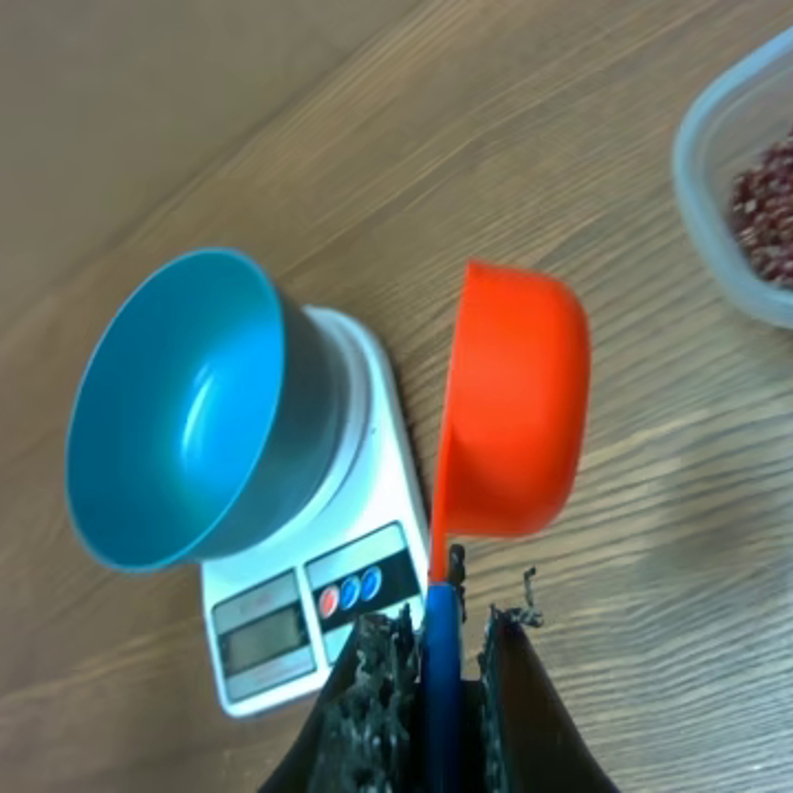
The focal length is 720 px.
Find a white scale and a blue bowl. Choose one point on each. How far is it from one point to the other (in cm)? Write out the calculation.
White scale: pixel (333, 569), depth: about 37.4 cm
Blue bowl: pixel (208, 408), depth: about 43.7 cm
Offset in the image plane: about 12.1 cm
Depth offset = 43.7 - 37.4 = 6.3 cm
Straight-line distance = sqrt(offset in the image plane^2 + depth offset^2) = sqrt(12.1^2 + 6.3^2) = 13.6 cm
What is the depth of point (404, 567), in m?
0.353
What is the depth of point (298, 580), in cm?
38.4
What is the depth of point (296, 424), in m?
0.328
